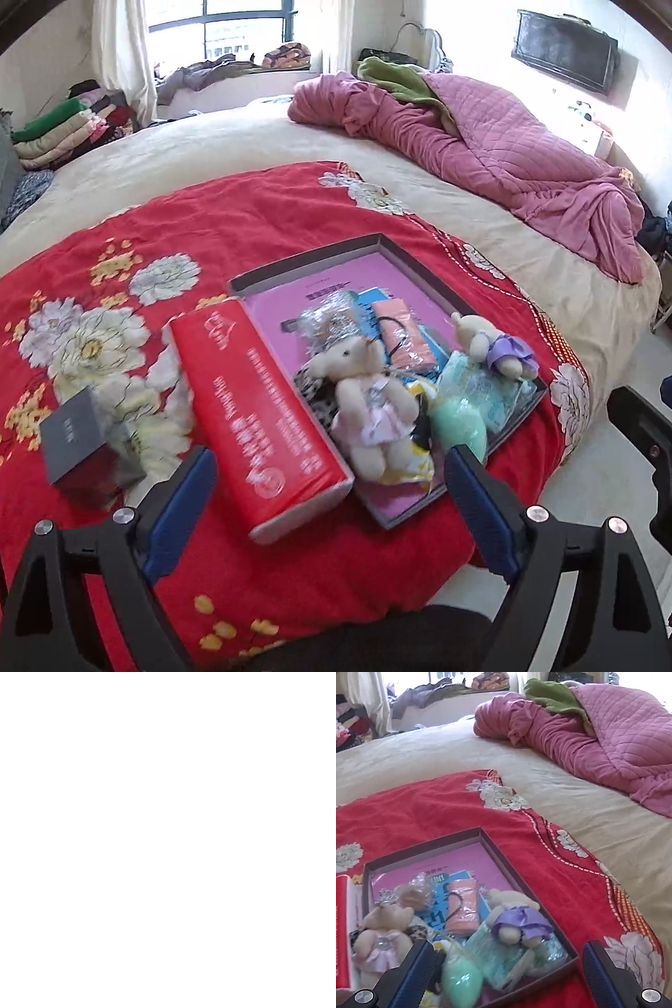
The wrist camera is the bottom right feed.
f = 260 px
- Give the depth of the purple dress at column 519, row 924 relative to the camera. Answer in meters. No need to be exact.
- The camera is 0.24 m from the purple dress at column 519, row 924.
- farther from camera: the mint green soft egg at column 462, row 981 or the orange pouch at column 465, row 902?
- the orange pouch
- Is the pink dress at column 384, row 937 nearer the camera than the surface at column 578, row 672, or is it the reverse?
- The pink dress at column 384, row 937 is nearer the lens.
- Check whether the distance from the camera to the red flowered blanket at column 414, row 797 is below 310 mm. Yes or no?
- No.
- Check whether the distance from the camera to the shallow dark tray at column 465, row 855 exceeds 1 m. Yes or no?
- No.
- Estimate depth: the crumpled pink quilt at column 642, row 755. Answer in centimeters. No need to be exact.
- Approximately 65 cm.
